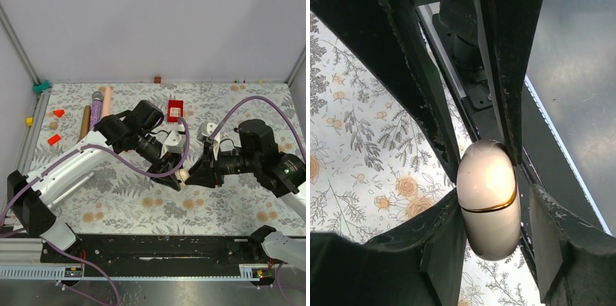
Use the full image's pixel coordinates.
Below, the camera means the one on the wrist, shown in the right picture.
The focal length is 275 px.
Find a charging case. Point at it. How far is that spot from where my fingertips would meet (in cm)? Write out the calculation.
Where the fingertips would meet: pixel (499, 190), depth ≈ 14.9 cm
Charging case: pixel (488, 197), depth ≈ 9.9 cm
Ahead = object depth - fingertip depth = 9.9 - 14.9 = -5.0 cm
Right of the fingertips ≈ -0.3 cm
Down from the fingertips ≈ -0.3 cm
Total distance = √(ahead² + right² + down²) = √((-5.0)² + (-0.3)² + (-0.3)²) = 5.0 cm
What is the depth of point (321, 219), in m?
0.35
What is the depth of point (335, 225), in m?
0.36
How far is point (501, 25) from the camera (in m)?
0.08
